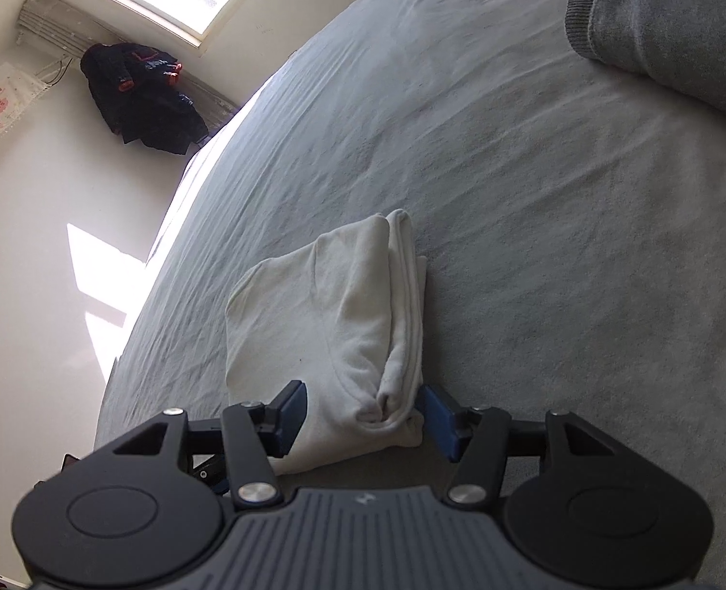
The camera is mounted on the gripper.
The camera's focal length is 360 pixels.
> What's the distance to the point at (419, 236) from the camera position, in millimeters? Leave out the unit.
242
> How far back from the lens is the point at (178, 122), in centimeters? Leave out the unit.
195.3
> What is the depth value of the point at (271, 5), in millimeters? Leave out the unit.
1678
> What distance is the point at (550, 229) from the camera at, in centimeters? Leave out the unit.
17.0
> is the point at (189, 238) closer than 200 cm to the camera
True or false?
True.
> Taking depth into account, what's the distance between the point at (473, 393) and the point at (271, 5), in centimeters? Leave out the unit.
250.6
